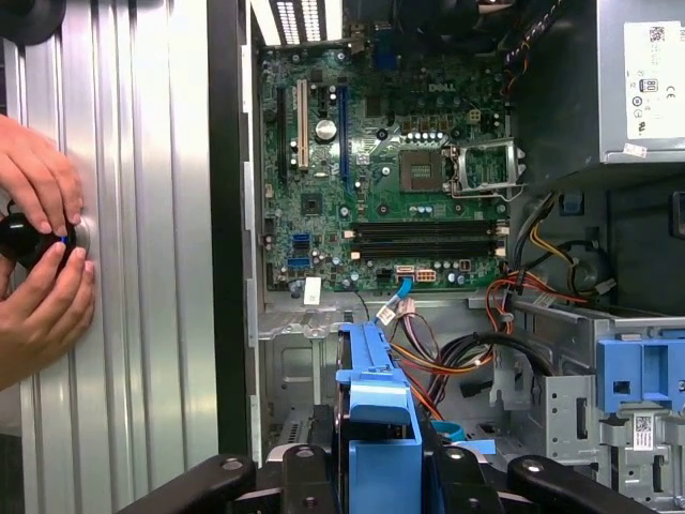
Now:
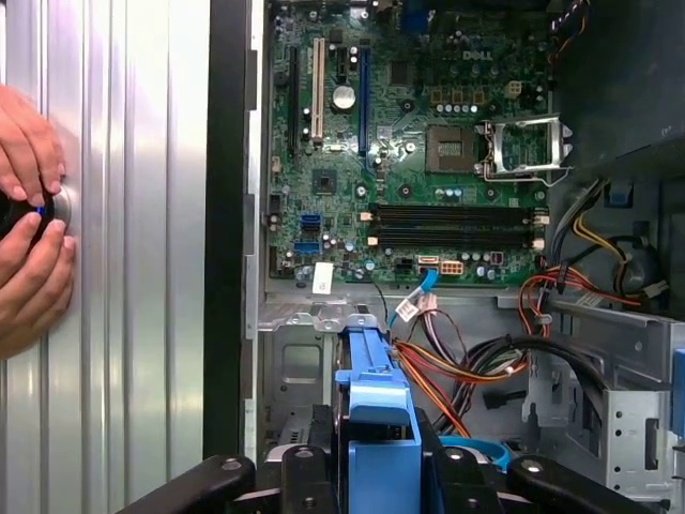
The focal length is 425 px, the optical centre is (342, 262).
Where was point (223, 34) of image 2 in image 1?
[219, 102]
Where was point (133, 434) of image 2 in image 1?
[153, 432]
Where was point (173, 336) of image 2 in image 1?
[185, 345]
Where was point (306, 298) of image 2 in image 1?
[300, 306]
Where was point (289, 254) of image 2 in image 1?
[283, 269]
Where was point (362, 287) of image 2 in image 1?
[349, 295]
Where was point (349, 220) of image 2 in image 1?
[335, 237]
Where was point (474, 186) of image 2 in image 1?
[443, 203]
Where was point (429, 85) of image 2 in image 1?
[400, 115]
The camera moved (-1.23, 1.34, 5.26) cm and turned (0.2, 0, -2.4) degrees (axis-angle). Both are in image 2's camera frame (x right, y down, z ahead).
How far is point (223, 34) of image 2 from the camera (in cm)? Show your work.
In image 1: (219, 102)
Lens distortion: small
Corrected for the turn = (219, 102) rotated by (-0.2, 0, 2.4) degrees = (226, 99)
Shift in y = 99 − 34 = 65 px
Pixels from centre = 99 − 262 = -163 px
Depth = (focal length × move down − pixels from centre × move ahead) / shift = (425 × 1.34 − (-163) × 5.26) / 65 = (569.5 − (-857.38)) / 65 = 1426.88 / 65 = 22.0 cm
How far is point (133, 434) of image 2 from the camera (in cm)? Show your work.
In image 1: (153, 432)
Lens distortion: small
Corrected for the turn = (153, 432) rotated by (-0.2, 0, 2.4) degrees = (146, 426)
Shift in x = 146 − 133 = 13 px
Pixels from centre = 146 − 342 = -196 px
Depth = (focal length × move right − pixels from centre × move ahead) / shift = (425 × (-1.23) − (-196) × 5.26) / 13 = (-522.75 − (-1030.96)) / 13 = 508.21 / 13 = 39.1 cm
